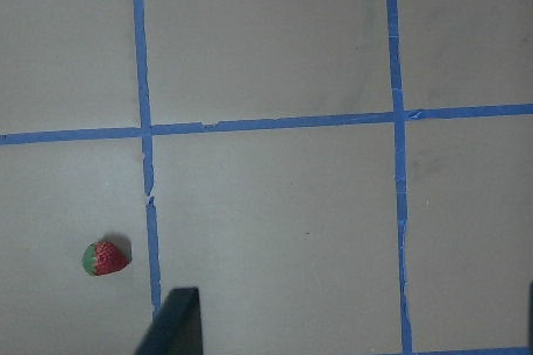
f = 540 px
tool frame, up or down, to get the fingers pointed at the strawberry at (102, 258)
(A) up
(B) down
B
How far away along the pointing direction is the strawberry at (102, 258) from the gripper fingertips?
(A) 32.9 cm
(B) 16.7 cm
A
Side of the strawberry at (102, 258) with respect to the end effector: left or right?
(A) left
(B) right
A
